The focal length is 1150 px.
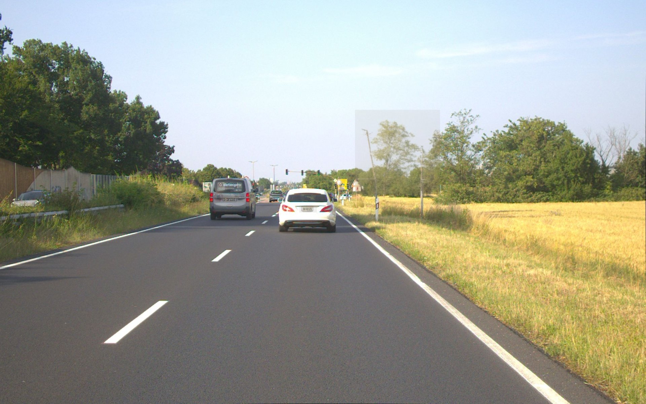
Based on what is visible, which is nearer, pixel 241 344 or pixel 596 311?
pixel 241 344

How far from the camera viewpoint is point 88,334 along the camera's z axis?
38.6ft

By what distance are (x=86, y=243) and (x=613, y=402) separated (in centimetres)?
2197

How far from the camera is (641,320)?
13203 mm

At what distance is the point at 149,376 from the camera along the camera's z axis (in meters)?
9.14

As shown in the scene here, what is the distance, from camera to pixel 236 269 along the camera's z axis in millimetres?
20599

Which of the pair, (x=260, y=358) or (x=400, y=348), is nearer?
(x=260, y=358)

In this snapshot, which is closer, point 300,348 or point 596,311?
point 300,348

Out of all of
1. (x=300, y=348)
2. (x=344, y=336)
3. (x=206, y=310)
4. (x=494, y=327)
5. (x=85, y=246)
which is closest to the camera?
(x=300, y=348)

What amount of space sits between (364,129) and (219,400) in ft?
175

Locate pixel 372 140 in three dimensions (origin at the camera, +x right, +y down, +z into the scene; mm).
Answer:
(2752, -3011, 60873)

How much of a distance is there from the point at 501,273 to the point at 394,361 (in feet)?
35.2

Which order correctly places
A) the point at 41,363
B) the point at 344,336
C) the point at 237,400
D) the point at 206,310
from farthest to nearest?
the point at 206,310 > the point at 344,336 > the point at 41,363 > the point at 237,400

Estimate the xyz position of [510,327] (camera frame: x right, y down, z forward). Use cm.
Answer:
(209, 142, 1270)

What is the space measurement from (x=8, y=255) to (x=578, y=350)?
1579 cm

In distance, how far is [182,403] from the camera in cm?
814

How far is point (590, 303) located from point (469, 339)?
13.2 ft

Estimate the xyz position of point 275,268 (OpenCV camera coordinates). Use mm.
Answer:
(-826, 1278, 20907)

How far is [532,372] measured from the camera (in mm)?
9455

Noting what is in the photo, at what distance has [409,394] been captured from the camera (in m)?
8.54

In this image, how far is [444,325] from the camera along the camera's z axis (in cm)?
1257

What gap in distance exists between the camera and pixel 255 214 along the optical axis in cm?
5110

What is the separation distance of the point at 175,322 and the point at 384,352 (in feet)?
10.4
